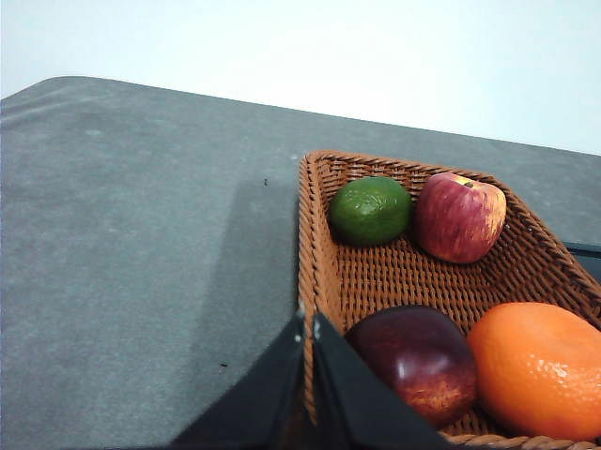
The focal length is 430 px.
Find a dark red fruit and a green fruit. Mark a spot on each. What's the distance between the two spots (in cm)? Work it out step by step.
Dark red fruit: pixel (418, 362), depth ~ 19.4 cm
Green fruit: pixel (370, 212), depth ~ 33.6 cm
Offset across the image ~ 7.2 cm
Depth offset = 33.6 - 19.4 = 14.2 cm
Straight-line distance = sqrt(offset across the image**2 + depth offset**2) = sqrt(7.2**2 + 14.2**2) = 15.9 cm
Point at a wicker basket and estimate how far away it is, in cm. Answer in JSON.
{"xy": [319, 253], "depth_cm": 25.6}
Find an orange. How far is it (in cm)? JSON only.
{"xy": [540, 369], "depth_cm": 20.4}
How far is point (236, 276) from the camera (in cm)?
32.8
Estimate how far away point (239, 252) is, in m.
0.354
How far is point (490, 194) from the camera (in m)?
0.338
